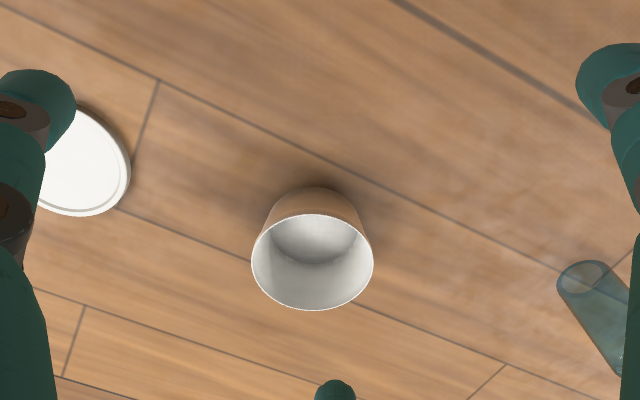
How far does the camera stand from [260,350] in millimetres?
472

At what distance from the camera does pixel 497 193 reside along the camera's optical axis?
37.1 centimetres

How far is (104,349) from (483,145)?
1.467 feet

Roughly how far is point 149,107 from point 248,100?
0.258 feet

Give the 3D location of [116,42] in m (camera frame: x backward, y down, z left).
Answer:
(-0.310, -0.115, 0.149)

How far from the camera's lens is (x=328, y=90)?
327 mm

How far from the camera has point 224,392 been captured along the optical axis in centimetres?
50.9

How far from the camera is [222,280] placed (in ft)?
1.383

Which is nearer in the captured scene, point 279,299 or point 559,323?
point 279,299

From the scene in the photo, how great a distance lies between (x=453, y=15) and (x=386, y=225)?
0.593 feet

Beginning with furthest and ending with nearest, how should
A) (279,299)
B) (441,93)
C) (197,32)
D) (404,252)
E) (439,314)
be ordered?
(439,314) > (404,252) > (279,299) > (441,93) > (197,32)

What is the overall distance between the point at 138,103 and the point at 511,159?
1.005ft

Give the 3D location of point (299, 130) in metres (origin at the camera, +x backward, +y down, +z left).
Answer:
(-0.343, -0.056, 0.017)

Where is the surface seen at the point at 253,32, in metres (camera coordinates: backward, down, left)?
(-0.306, -0.121, 0.048)

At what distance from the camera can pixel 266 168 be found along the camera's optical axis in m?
0.360

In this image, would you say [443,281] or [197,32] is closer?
[197,32]

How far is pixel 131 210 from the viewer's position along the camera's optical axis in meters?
0.381

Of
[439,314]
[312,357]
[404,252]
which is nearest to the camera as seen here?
[404,252]

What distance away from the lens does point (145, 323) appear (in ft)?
1.482

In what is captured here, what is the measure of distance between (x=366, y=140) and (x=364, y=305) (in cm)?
18.2

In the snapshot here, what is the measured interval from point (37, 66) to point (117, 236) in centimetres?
15.7

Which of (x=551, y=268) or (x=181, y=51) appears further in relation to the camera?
(x=551, y=268)

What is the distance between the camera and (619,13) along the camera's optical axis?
29.9cm
